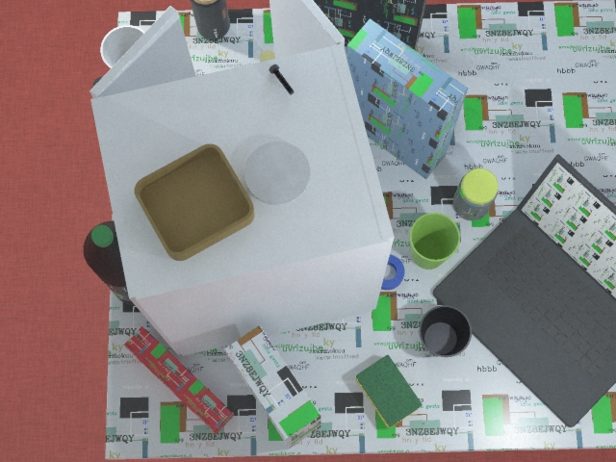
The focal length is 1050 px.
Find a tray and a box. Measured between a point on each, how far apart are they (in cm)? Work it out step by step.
Tray: pixel (194, 202), depth ~ 137.9 cm
Box: pixel (179, 380), depth ~ 176.2 cm
Gap across the image ~ 29.5 cm
Depth gap = 176.2 - 137.9 = 38.3 cm
Total distance = sqrt(gap across the image**2 + depth gap**2) = sqrt(29.5**2 + 38.3**2) = 48.3 cm
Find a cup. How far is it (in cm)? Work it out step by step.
Position in the image: (445, 331)
Opposite edges: (419, 331), (471, 331)
Span in the image = 471 - 419 = 52 px
True span ~ 8.7 cm
Distance from the camera = focal length * true span / span in the image = 1050 * 8.7 / 52 = 175.7 cm
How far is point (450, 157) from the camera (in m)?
1.90
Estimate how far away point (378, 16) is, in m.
1.81
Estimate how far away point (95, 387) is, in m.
2.55
